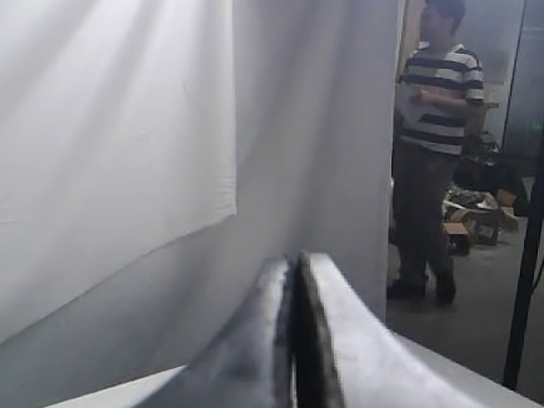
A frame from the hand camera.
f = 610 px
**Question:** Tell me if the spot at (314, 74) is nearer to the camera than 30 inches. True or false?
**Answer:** false

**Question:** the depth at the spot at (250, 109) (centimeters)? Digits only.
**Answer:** 120.6

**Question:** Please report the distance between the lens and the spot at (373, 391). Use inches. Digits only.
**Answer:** 2.8

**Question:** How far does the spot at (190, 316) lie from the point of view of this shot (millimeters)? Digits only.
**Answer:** 1268

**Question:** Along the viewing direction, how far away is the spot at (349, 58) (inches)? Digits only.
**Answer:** 51.9

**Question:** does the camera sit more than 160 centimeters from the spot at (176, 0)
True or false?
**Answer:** false

